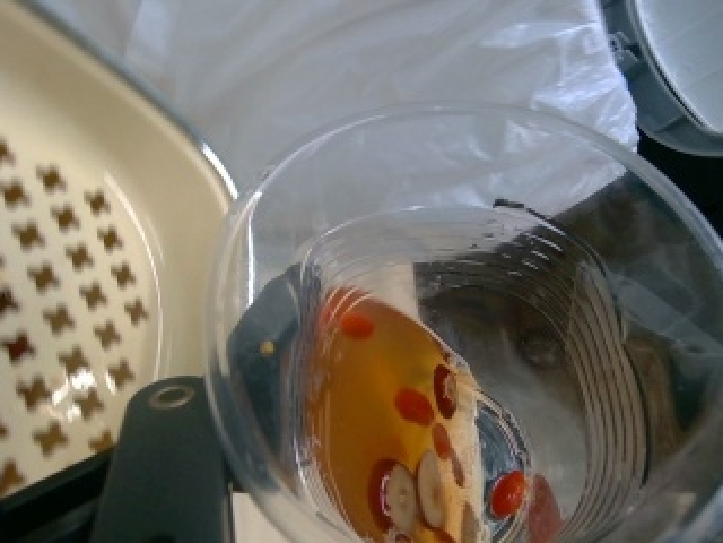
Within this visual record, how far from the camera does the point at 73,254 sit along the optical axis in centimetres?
13.8

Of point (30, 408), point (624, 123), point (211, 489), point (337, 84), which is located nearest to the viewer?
point (211, 489)

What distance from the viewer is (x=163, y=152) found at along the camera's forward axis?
5.90 inches

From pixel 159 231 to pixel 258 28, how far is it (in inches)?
2.65

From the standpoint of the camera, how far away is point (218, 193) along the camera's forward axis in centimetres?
15.5

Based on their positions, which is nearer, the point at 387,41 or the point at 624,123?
the point at 387,41

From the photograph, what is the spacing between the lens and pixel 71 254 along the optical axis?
138 millimetres

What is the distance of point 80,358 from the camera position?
0.132 meters

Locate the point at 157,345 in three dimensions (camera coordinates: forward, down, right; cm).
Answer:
(14.9, 2.1, -5.9)

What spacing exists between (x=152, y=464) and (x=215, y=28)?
0.119 m

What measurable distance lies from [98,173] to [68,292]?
0.038m

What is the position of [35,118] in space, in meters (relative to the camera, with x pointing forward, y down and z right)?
(0.138, -0.041, -0.086)

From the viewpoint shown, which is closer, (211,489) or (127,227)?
(211,489)

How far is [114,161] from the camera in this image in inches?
5.91

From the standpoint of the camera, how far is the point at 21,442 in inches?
4.56

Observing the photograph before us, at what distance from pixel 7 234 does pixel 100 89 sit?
1.73 inches

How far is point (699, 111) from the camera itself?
0.723ft

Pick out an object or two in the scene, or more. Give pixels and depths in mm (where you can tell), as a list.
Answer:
- strainer (25, 227): 131 mm
- cup (491, 340)
